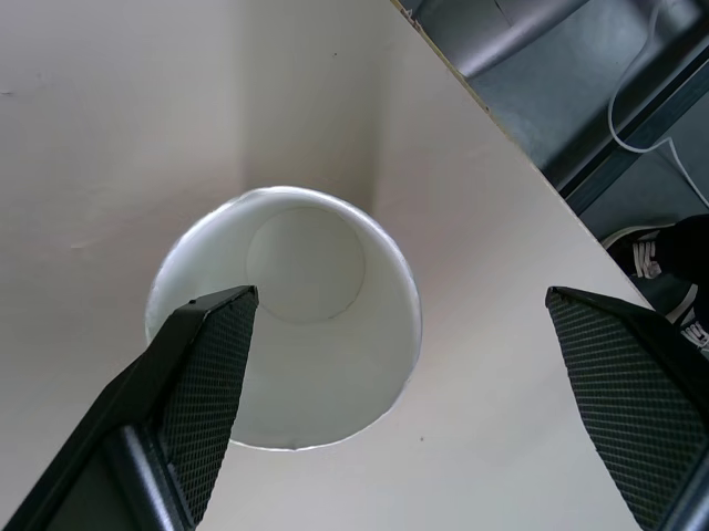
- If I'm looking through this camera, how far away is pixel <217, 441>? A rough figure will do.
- 3 in
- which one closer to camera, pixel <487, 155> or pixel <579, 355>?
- Pixel <579, 355>
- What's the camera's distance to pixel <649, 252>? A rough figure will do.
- 35 in
